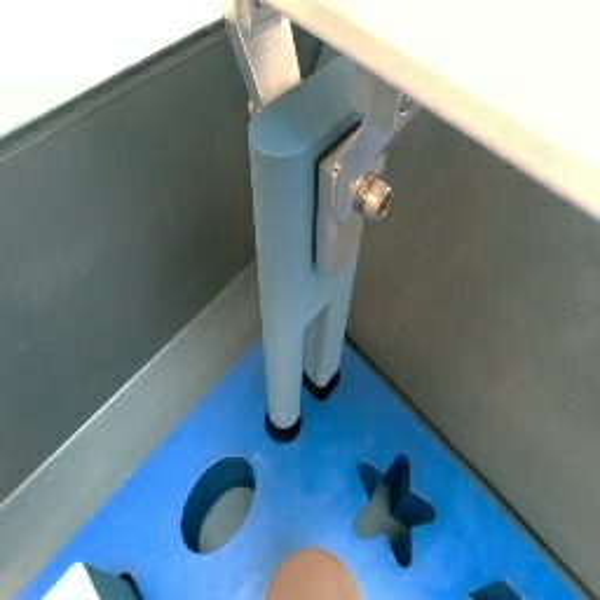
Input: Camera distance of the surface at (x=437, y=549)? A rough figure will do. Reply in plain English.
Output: Measured from the camera, the surface at (x=437, y=549) is 20cm away.
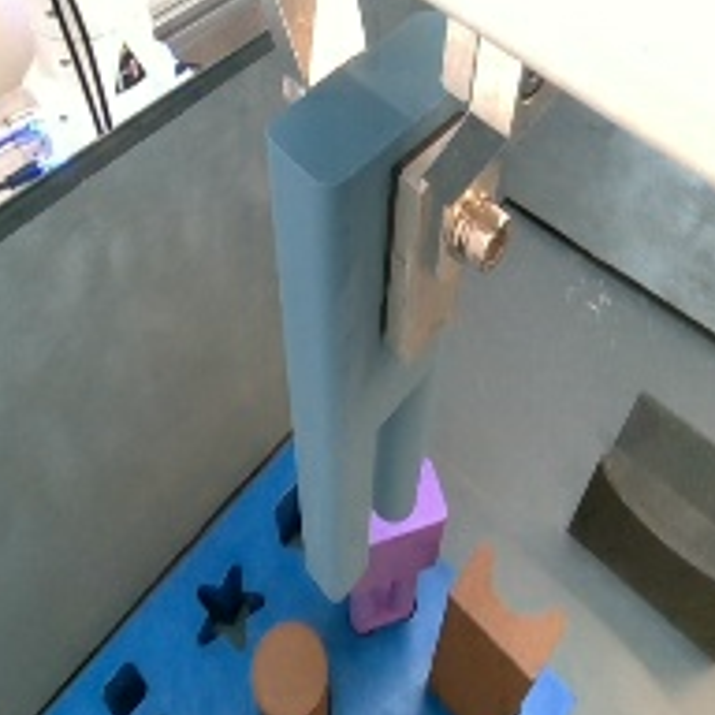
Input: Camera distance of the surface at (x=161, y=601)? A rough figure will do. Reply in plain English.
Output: Measured from the camera, the surface at (x=161, y=601) is 37cm away.
